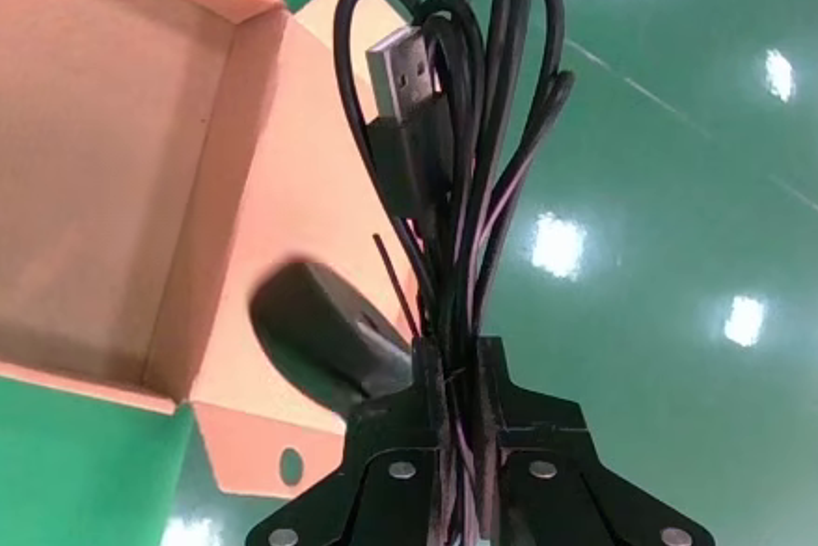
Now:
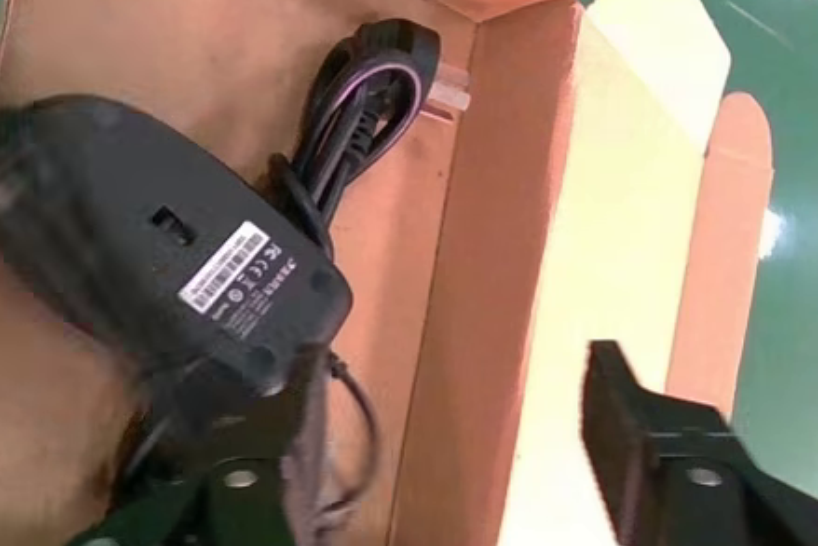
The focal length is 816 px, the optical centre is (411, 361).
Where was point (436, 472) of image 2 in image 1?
[176, 309]
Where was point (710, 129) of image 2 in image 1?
hidden
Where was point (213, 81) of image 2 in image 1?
[36, 35]
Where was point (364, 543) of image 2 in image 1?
[125, 356]
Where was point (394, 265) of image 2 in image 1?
[161, 172]
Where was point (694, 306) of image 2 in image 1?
hidden
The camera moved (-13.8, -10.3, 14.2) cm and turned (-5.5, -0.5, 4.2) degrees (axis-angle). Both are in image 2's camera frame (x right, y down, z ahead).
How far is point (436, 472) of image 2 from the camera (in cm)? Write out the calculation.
Same point in image 1: (176, 309)
Lens distortion: small
With the camera's turn undone = (176, 309) rotated by (5.5, 0.5, -4.2) degrees = (175, 247)
Shift in x = 175 - 436 = -261 px
Pixels from centre = 175 - 411 = -236 px
Depth = (focal length · move right - pixels from centre · move ahead) / shift = (816 · (-13.8) - (-236) · 14.2) / (-261) = (-11260.8 - (-3351.2)) / (-261) = -7909.6 / (-261) = 30.3 cm
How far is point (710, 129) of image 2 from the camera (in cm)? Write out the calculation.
Same point in image 1: hidden, so can't triangulate
Estimated depth ≈ 40.6 cm
